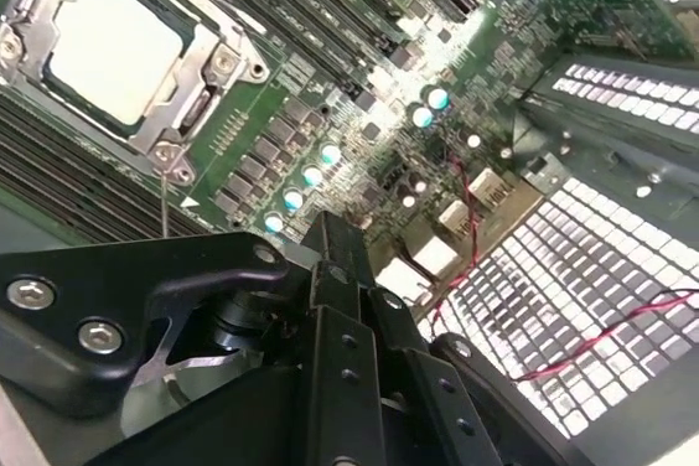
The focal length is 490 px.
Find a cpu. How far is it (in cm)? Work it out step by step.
Location: (117, 46)
Endpoints: (79, 94), (143, 5)
Size in the image = sqrt((143 - 79)**2 + (94 - 5)**2) = 110 px
True size ~ 4.3 cm
Depth = focal length * true size / size in the image = 490 * 4.3 / 110 = 19.2 cm
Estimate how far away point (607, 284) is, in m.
0.15
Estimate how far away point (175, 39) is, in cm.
18.9
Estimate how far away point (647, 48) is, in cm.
15.1
